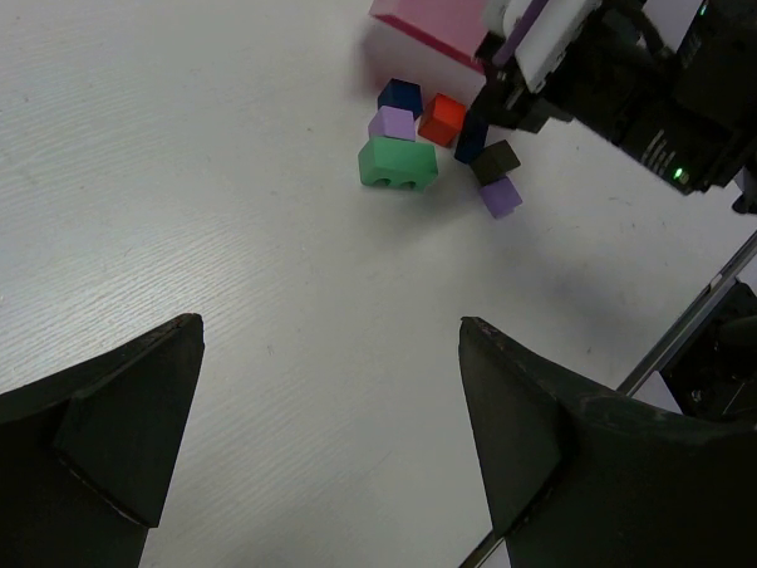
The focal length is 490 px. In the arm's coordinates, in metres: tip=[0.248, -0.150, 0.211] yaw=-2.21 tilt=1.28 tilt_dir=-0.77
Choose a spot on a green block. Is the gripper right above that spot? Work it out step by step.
Green block: pixel (389, 162)
Going straight down, the gripper lands at: (219, 399)
Gap right in the image: about 0.112 m
Gap up in the image: about 0.188 m
Image right, in the arm's axes = (cos(yaw), sin(yaw)) = (cos(-2.21), sin(-2.21)) = (-0.597, -0.803)
Image up, in the arm's axes = (-sin(yaw), cos(yaw)) = (0.803, -0.597)
Move = gap right * image right + gap up * image up = 0.112 * (-0.597, -0.803) + 0.188 * (0.803, -0.597) = (0.084, -0.202) m
New position = tip + move = (0.248, -0.150) + (0.084, -0.202) = (0.332, -0.352) m
Length of the move = sqrt(0.084^2 + (-0.202)^2) = 0.219 m
Lined up (within 0.02 m)? 0.219 >= 0.02, so no
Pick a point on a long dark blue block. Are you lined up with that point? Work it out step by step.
Long dark blue block: pixel (403, 96)
Going straight down, the gripper lands at: (219, 399)
Gap right in the image: about 0.127 m
Gap up in the image: about 0.259 m
Image right, in the arm's axes = (cos(yaw), sin(yaw)) = (cos(-2.21), sin(-2.21)) = (-0.597, -0.803)
Image up, in the arm's axes = (-sin(yaw), cos(yaw)) = (0.803, -0.597)
Move = gap right * image right + gap up * image up = 0.127 * (-0.597, -0.803) + 0.259 * (0.803, -0.597) = (0.132, -0.257) m
New position = tip + move = (0.248, -0.150) + (0.132, -0.257) = (0.380, -0.407) m
Length of the move = sqrt(0.132^2 + (-0.257)^2) = 0.289 m
Lined up (within 0.02 m)? 0.289 >= 0.02, so no
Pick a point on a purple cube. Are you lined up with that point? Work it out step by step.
Purple cube: pixel (393, 122)
Going straight down, the gripper lands at: (219, 399)
Gap right in the image: about 0.116 m
Gap up in the image: about 0.228 m
Image right, in the arm's axes = (cos(yaw), sin(yaw)) = (cos(-2.21), sin(-2.21)) = (-0.597, -0.803)
Image up, in the arm's axes = (-sin(yaw), cos(yaw)) = (0.803, -0.597)
Move = gap right * image right + gap up * image up = 0.116 * (-0.597, -0.803) + 0.228 * (0.803, -0.597) = (0.114, -0.229) m
New position = tip + move = (0.248, -0.150) + (0.114, -0.229) = (0.362, -0.379) m
Length of the move = sqrt(0.114^2 + (-0.229)^2) = 0.256 m
Lined up (within 0.02 m)? 0.256 >= 0.02, so no
